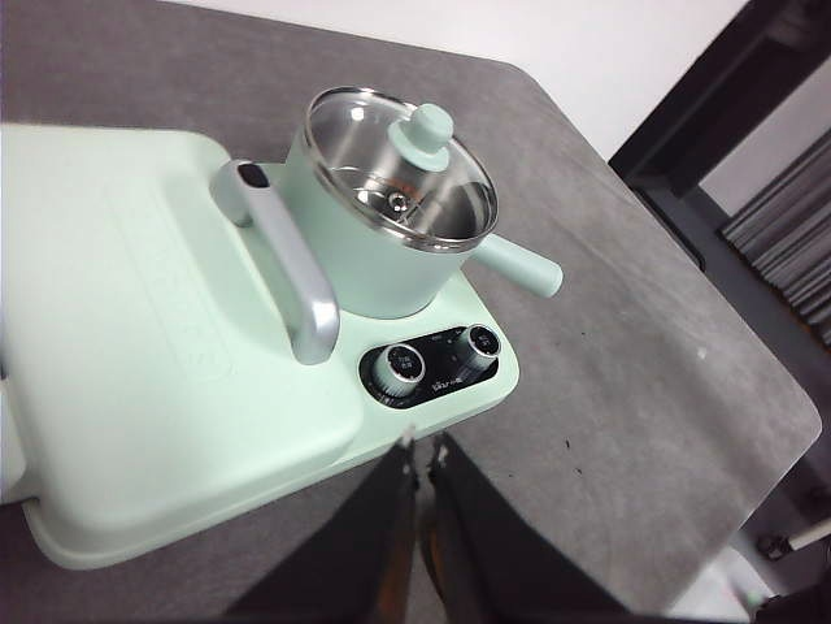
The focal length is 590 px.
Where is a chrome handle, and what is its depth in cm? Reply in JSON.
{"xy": [243, 194], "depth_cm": 36.0}
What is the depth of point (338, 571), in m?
0.07
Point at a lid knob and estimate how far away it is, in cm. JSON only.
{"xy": [420, 137], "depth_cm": 40.4}
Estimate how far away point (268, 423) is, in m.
0.32
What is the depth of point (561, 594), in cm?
7.0
